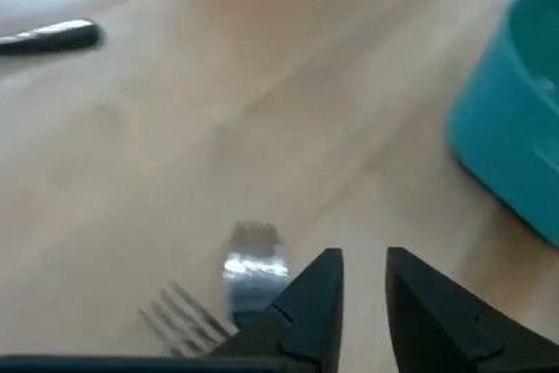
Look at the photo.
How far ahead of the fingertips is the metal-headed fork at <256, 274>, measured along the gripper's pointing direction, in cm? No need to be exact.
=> 7 centimetres.
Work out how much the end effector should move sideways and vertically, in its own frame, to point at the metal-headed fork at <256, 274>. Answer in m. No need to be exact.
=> Left: 0.04 metres, down: 0.04 metres.
